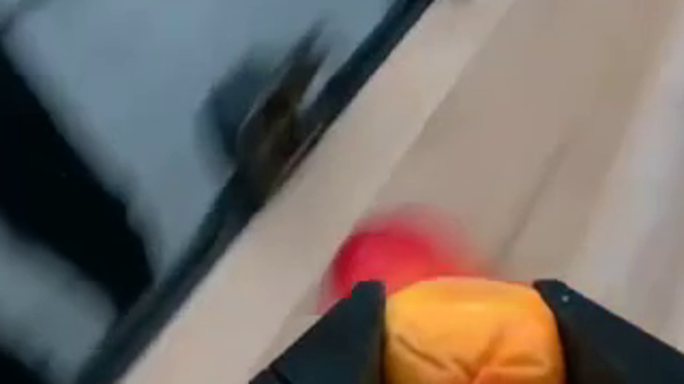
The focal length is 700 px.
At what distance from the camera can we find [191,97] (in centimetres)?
167.6

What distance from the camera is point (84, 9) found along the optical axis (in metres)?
2.003

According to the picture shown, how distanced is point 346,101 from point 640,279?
17.4cm

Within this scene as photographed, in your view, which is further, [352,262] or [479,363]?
[352,262]

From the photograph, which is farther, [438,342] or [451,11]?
[451,11]

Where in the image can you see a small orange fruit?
(474, 378)

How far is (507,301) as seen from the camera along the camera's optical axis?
0.088 meters

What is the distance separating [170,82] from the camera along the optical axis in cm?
172.6

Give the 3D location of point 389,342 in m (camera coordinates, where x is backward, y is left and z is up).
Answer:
(-0.087, -0.006, -0.019)

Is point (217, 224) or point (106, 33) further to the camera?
point (106, 33)

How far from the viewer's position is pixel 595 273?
0.279 metres

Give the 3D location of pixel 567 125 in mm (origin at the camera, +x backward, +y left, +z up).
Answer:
(-336, -112, 33)

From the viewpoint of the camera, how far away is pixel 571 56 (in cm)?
36.9

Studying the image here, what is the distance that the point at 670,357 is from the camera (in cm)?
7.5

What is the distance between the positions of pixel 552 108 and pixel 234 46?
153.4 centimetres

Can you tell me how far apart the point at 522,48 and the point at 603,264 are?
14.8 centimetres

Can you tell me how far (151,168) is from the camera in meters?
1.529

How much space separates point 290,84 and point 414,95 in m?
0.080
